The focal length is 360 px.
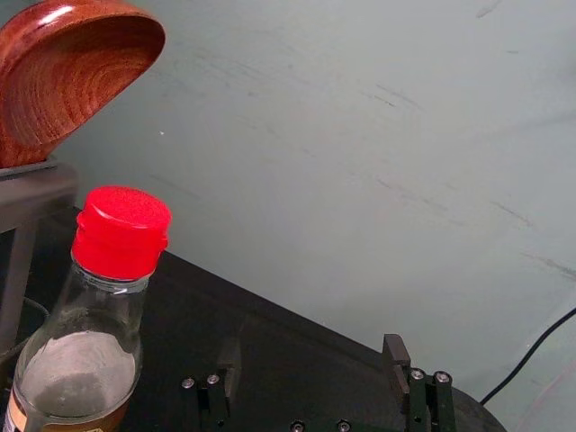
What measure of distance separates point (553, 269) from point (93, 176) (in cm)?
91.0

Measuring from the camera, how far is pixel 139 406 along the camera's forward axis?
24.1cm

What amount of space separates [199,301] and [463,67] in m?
0.54

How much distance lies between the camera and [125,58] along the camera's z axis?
143mm

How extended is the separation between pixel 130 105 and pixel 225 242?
0.32 meters

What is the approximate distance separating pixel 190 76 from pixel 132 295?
0.59 metres

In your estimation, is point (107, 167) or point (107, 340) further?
point (107, 167)

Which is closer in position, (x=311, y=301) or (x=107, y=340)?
(x=107, y=340)

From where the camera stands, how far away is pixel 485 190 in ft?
2.04

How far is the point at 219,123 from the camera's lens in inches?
25.79

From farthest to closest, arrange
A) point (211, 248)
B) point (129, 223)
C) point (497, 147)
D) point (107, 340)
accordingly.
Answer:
point (211, 248) > point (497, 147) > point (107, 340) > point (129, 223)

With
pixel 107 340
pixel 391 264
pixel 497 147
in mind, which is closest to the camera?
pixel 107 340

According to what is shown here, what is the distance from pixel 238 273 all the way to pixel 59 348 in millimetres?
614

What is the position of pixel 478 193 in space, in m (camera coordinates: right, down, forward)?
(0.338, -0.042, 0.625)

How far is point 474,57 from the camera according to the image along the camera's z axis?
1.841 ft

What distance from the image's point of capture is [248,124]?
2.125ft

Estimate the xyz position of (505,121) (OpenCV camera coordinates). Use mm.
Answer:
(362, -159, 584)

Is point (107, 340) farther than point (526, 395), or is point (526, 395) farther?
point (526, 395)

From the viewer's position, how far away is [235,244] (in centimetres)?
72.6

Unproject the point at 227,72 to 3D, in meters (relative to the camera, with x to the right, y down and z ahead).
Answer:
(-0.107, -0.256, 0.625)

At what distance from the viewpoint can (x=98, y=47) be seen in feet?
0.42

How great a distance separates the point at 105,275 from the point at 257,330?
0.26 metres

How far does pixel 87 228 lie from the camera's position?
0.11m
